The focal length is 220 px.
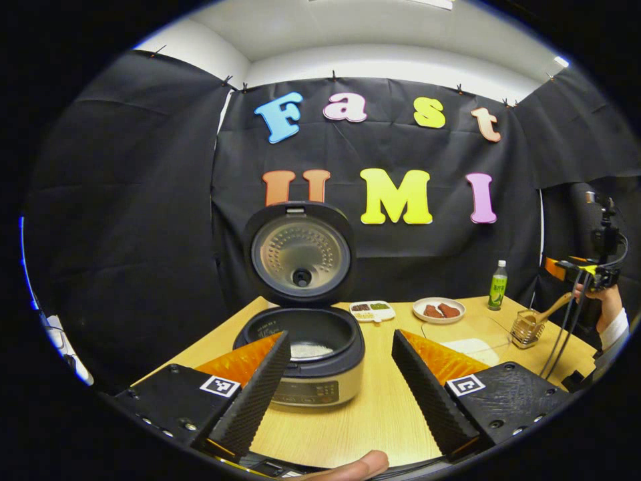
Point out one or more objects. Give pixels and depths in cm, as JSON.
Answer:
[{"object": "black-and-silver rice cooker", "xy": [306, 361], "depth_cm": 25.8}]

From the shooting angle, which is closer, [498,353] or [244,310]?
[498,353]

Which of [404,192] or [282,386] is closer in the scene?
[282,386]

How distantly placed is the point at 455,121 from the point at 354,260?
44.57 inches

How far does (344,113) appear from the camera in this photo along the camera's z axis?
2.980ft

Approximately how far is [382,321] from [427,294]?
43.7cm

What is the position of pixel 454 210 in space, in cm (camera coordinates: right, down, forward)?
(64.7, -16.9, 88.1)

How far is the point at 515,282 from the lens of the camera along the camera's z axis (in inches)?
30.87

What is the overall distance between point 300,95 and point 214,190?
0.744m

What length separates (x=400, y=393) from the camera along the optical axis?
0.290 meters

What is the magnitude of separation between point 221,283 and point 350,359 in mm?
913

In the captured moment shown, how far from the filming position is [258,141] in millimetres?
960

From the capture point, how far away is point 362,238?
96.2 cm

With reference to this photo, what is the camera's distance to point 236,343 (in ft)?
0.999

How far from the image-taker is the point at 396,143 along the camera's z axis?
90.5 cm

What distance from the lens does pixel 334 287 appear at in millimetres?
431

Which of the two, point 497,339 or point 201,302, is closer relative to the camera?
point 497,339

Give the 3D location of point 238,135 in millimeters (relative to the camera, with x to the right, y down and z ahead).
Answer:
(-459, -631, 957)
